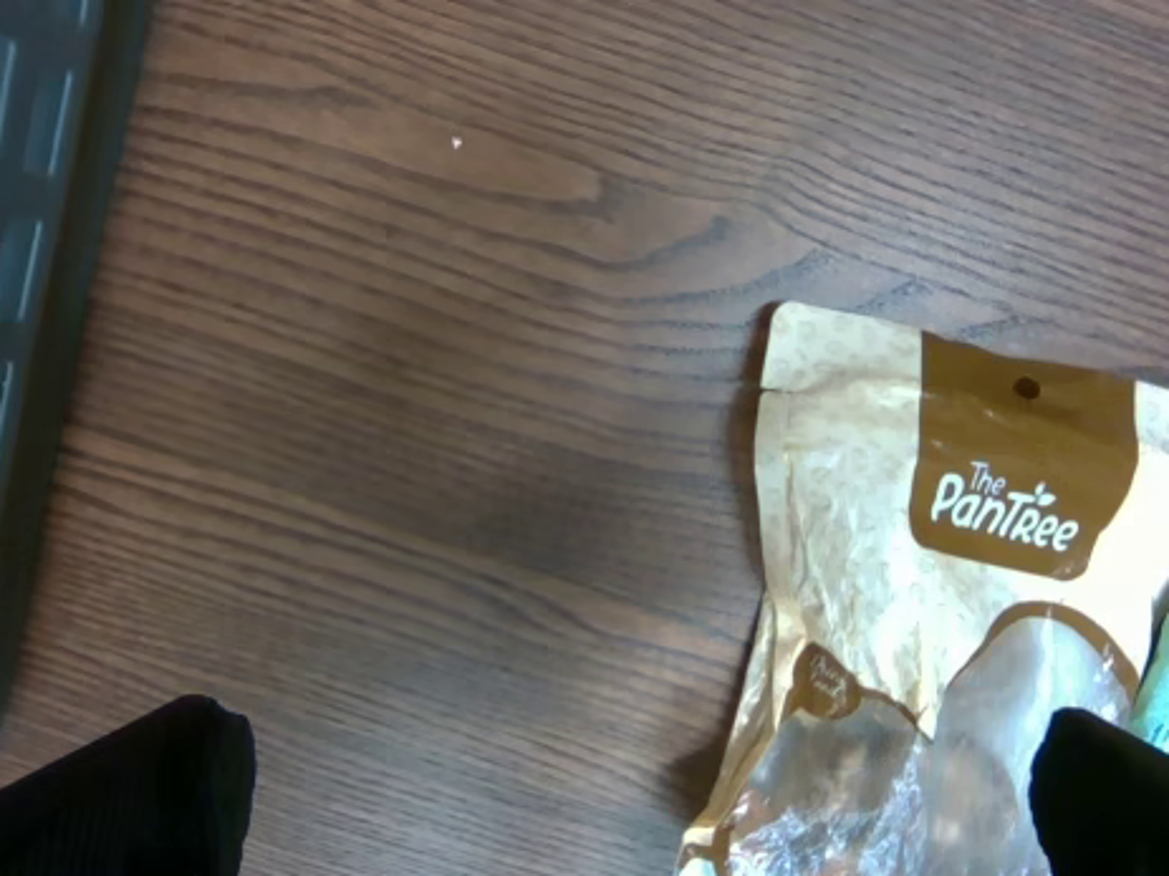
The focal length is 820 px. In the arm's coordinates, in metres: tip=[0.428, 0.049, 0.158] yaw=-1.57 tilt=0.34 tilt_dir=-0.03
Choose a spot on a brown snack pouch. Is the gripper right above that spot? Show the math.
Brown snack pouch: pixel (1001, 493)
Going straight down, the gripper lands at: (623, 503)
Error right in the picture ≈ 0.105 m
Error up in the picture ≈ 0.010 m
Picture right, in the arm's axes = (cos(yaw), sin(yaw)) = (cos(-1.57), sin(-1.57)) = (0.001, -1.000)
Picture up, in the arm's axes = (-sin(yaw), cos(yaw)) = (1.000, 0.001)
Move = error right * picture right + error up * picture up = 0.105 * (0.001, -1.000) + 0.010 * (1.000, 0.001) = (0.010, -0.105) m
Target = tip + move = (0.428, 0.049) + (0.010, -0.105) = (0.438, -0.056) m
Length of the move = sqrt(0.010^2 + (-0.105)^2) = 0.105 m
Lined up (within 0.02 m)? 0.105 >= 0.02, so no
